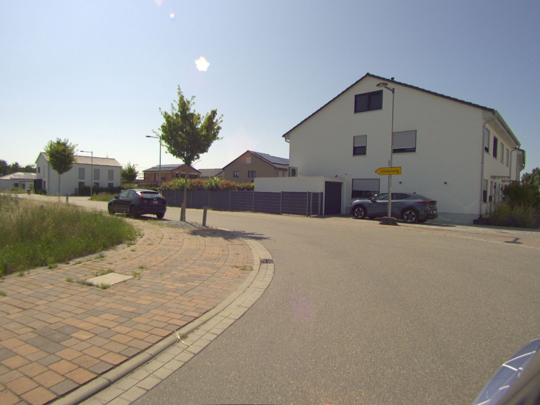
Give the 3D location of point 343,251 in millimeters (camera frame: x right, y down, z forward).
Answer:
(1944, 1263, 9186)

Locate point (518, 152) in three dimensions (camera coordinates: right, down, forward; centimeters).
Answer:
(2416, -473, 3469)

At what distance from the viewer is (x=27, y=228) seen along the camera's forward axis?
22.2 ft

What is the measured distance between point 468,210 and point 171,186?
23046mm

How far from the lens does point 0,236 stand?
5.95 meters

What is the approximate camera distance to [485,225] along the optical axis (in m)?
17.4

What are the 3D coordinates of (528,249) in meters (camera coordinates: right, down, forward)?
(7.15, 1.25, 9.91)

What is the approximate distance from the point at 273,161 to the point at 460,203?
47.3 meters

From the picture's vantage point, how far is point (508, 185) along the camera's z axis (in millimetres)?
23886

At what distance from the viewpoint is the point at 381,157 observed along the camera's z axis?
22.4 meters

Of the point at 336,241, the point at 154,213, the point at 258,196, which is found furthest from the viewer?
the point at 258,196

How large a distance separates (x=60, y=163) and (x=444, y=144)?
94.7 feet

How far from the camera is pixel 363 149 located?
23.3m

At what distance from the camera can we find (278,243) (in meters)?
10.3

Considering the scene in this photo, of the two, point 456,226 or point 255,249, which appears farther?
point 456,226

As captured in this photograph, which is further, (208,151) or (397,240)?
(208,151)

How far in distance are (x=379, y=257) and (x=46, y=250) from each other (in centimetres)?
729

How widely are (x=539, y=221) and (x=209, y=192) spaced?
20.5 m

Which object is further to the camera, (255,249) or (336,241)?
(336,241)

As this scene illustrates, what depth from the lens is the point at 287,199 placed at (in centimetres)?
2148

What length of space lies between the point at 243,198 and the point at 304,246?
14711mm

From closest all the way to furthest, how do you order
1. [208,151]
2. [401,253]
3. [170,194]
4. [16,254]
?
1. [16,254]
2. [401,253]
3. [208,151]
4. [170,194]

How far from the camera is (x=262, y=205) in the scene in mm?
23030
